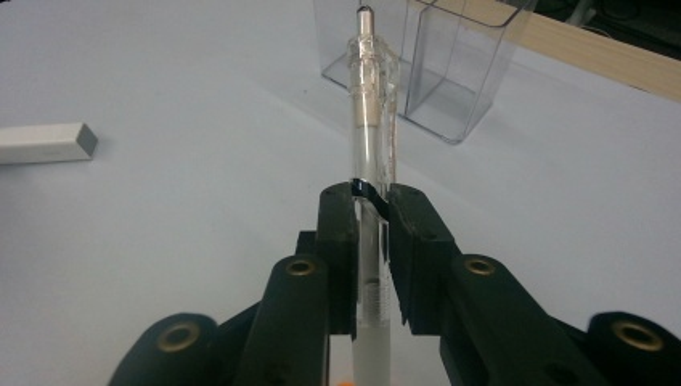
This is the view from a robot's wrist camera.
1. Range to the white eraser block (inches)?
It's 8.9 inches away.
